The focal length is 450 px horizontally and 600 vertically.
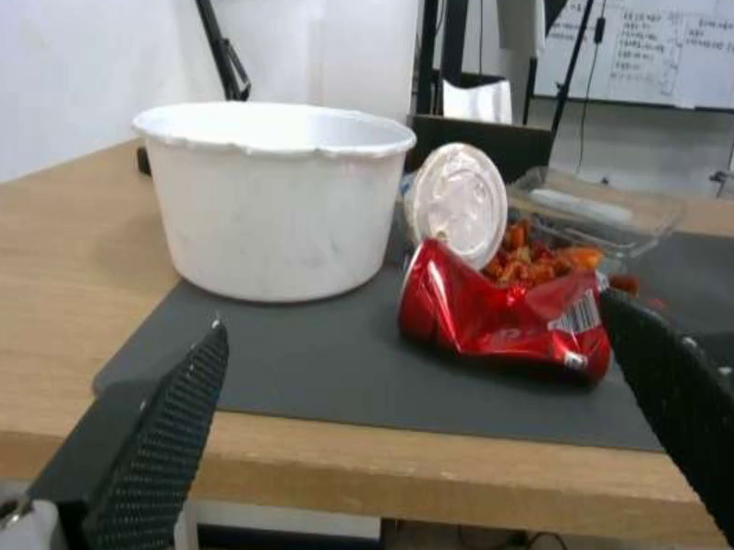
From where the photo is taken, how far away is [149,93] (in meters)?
0.815

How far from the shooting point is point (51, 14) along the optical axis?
781mm

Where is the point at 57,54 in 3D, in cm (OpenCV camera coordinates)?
(-55.1, -29.4, 80.1)

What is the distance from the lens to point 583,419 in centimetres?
25.0

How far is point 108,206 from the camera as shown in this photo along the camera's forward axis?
0.511 m

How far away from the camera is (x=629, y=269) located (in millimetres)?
469

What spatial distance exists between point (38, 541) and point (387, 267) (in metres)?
0.359

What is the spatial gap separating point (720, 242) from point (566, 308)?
453 millimetres

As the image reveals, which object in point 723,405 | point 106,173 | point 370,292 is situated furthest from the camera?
point 106,173

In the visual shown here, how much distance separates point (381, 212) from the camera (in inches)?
13.82

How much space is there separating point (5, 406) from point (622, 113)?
296.7 centimetres

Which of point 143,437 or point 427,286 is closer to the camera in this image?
point 143,437

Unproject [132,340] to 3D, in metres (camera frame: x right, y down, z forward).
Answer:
(-0.151, 0.032, 0.290)

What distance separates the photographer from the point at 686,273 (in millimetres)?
472

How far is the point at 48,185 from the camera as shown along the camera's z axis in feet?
1.834

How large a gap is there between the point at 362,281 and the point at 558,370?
161mm

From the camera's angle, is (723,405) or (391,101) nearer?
(723,405)

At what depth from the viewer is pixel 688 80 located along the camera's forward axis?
7.794ft

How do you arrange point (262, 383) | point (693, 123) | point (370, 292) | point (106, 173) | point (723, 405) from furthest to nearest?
point (693, 123) > point (106, 173) > point (370, 292) > point (262, 383) > point (723, 405)

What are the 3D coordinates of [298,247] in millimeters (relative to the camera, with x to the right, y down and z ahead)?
(-48, -14, 318)

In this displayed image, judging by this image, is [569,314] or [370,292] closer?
[569,314]

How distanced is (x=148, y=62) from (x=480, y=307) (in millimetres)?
749

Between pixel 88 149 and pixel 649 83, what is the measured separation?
264.4 centimetres
